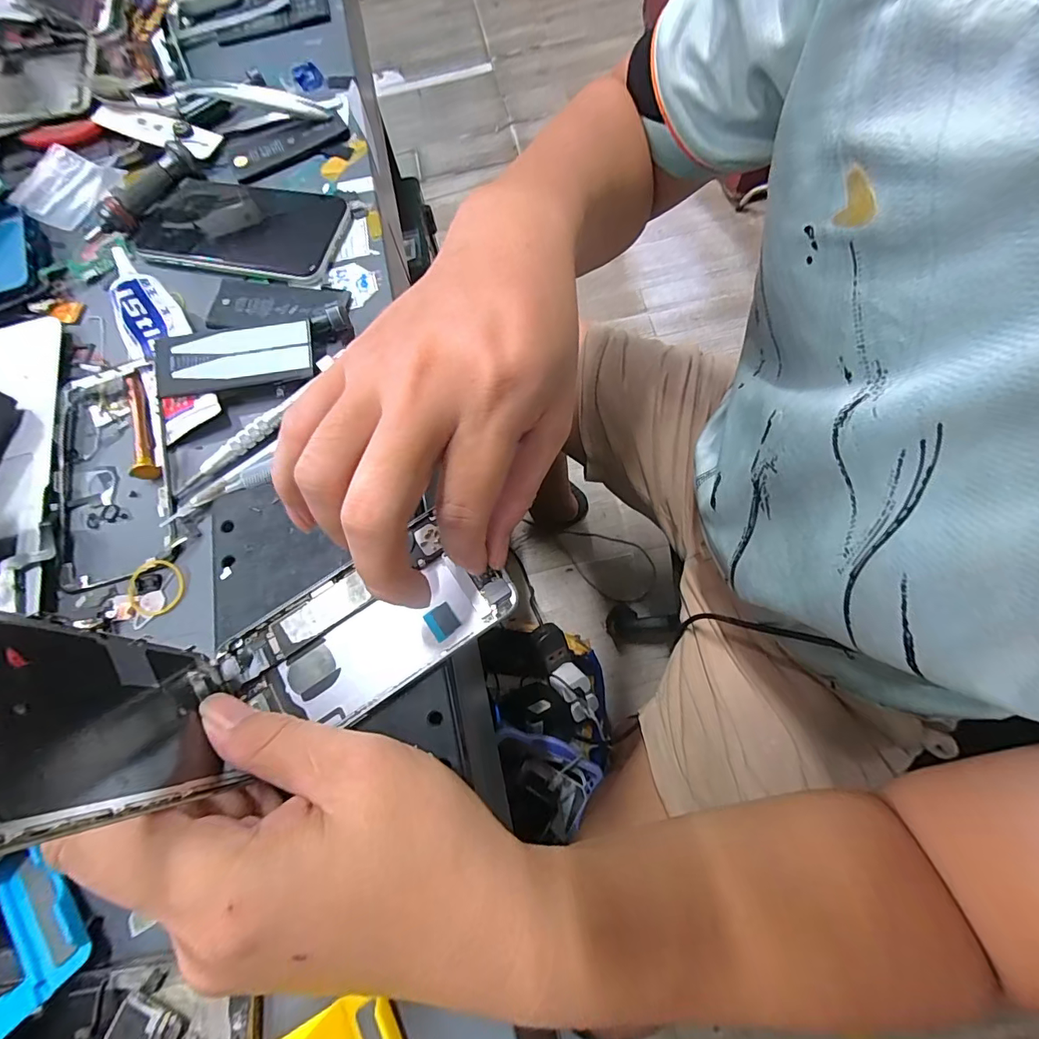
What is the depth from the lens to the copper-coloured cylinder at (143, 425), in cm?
28.4
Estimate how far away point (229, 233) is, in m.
0.34
